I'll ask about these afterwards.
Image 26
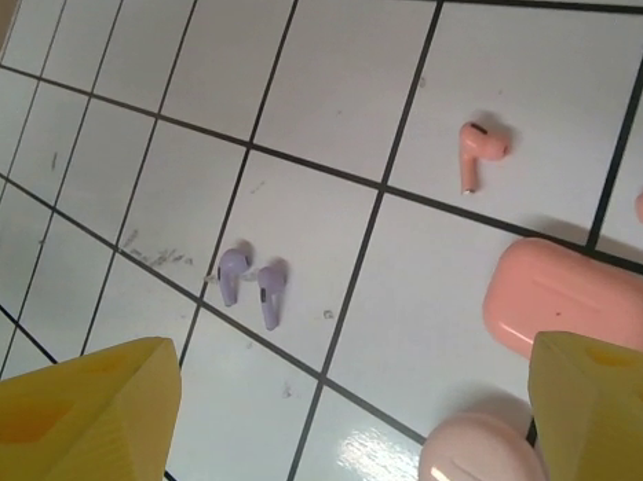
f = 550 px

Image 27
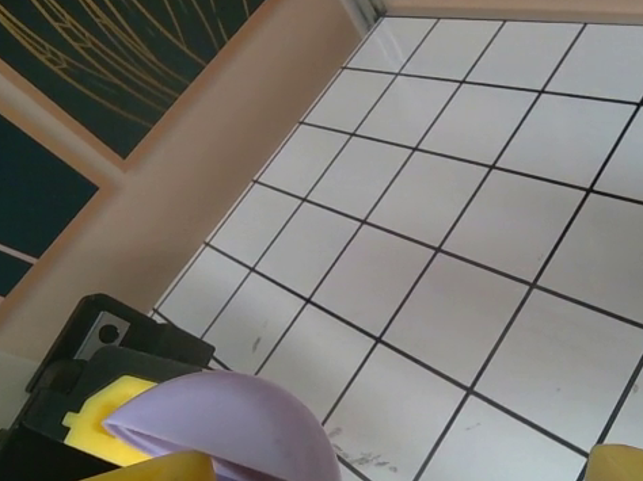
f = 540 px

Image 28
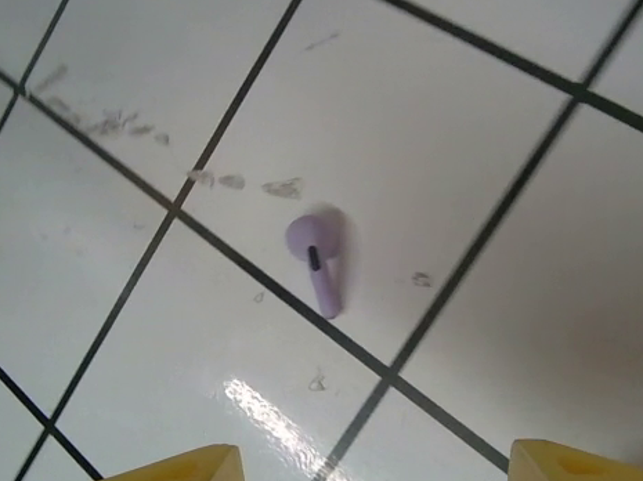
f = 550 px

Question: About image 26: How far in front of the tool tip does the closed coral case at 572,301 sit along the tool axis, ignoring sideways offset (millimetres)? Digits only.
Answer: 83

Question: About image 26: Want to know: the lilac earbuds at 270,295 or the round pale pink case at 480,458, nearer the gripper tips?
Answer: round pale pink case

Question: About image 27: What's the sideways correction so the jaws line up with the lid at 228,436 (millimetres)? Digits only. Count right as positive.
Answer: -28

